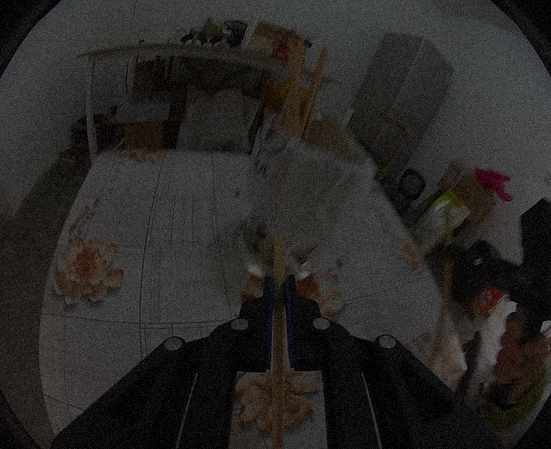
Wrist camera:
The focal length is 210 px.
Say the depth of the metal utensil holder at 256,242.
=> 24.5 cm.
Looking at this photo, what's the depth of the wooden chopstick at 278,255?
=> 13.9 cm.
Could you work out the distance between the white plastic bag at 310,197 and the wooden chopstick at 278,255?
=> 5.9 cm.
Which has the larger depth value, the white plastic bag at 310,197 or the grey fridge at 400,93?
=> The grey fridge.
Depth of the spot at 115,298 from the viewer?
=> 17.2 cm.
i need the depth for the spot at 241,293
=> 23.4 cm.
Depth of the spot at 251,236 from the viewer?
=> 25.1 cm.
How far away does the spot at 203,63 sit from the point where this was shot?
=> 127.6 cm.
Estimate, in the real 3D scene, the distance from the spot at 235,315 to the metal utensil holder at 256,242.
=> 8.7 cm.
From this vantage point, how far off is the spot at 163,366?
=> 5.3 cm.
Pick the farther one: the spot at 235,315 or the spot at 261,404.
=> The spot at 235,315.
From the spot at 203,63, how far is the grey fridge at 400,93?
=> 169.8 cm.
